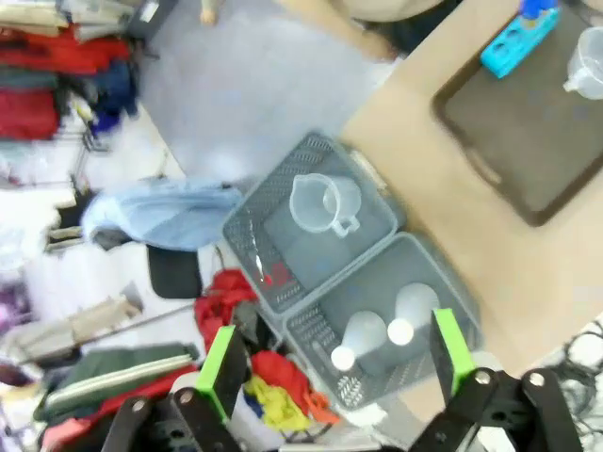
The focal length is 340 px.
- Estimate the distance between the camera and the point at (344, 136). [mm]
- 656 mm
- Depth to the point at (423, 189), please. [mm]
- 594 mm
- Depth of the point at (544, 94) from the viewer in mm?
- 449 mm
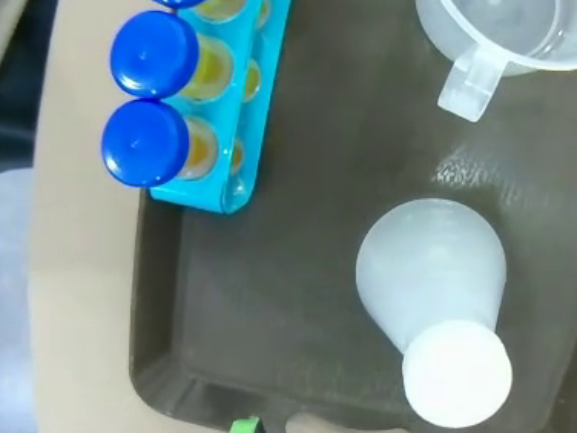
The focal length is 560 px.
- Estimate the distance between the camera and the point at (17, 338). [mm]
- 1461 mm
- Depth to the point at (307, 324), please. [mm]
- 332 mm
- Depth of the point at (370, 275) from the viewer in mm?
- 282 mm
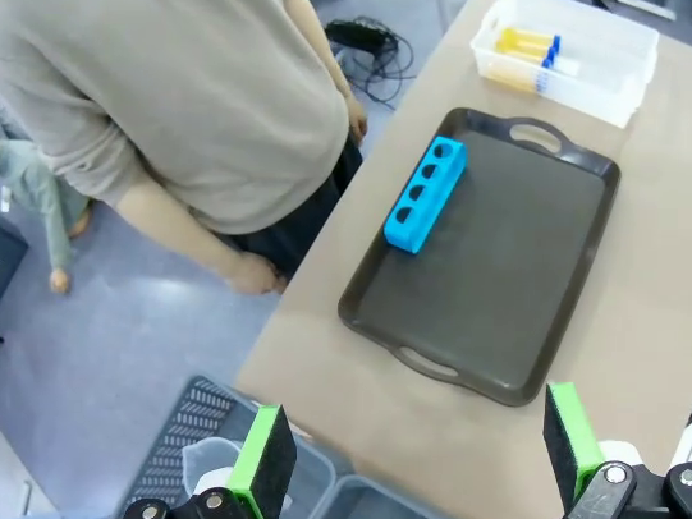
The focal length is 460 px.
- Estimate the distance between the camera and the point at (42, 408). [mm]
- 1846 mm
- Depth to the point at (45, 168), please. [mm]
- 1804 mm
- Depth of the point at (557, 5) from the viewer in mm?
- 702 mm
